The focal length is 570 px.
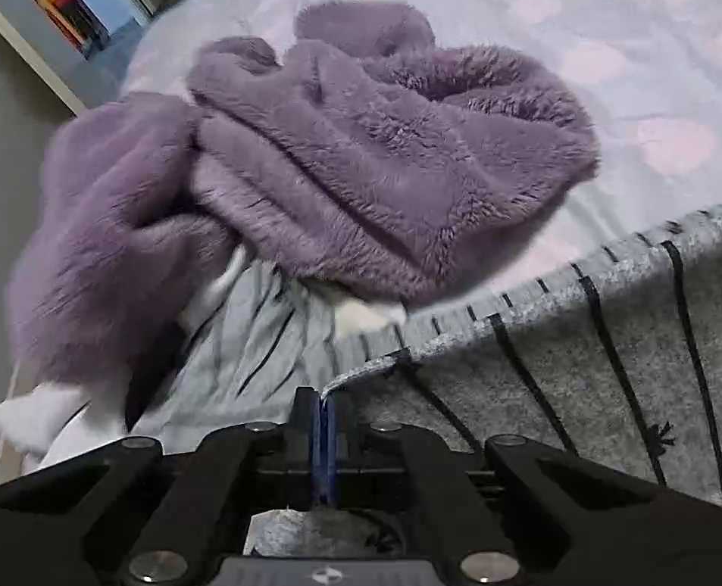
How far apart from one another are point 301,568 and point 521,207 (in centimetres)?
35.6

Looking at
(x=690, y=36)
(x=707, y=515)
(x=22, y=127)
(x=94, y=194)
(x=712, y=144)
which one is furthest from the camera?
(x=22, y=127)

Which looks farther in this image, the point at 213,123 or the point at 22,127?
the point at 22,127

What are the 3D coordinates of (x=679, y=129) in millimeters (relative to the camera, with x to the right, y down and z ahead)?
(271, -135, 410)

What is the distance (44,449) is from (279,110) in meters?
0.38

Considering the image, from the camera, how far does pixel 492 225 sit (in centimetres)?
38.5

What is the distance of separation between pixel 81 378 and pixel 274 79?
0.863 ft

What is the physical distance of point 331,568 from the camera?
0.06 meters

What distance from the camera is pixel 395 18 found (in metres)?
0.48

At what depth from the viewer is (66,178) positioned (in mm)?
409

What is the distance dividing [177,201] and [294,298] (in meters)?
0.11

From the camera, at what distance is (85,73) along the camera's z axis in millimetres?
1851

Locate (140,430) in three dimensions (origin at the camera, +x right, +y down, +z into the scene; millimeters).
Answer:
(-154, 98, 372)

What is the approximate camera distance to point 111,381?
381 millimetres

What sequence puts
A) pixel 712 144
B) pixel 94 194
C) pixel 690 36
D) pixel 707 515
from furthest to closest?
pixel 690 36, pixel 712 144, pixel 94 194, pixel 707 515

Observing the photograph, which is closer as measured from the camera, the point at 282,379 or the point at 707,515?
the point at 707,515

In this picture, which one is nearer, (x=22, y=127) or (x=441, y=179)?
(x=441, y=179)

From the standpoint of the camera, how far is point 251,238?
42.3 centimetres

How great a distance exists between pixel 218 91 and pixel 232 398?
0.774ft

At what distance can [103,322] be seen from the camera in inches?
13.82

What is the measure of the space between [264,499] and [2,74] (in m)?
1.98

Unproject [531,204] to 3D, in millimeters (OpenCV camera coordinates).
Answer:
(123, -63, 391)

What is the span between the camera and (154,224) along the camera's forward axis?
1.186ft
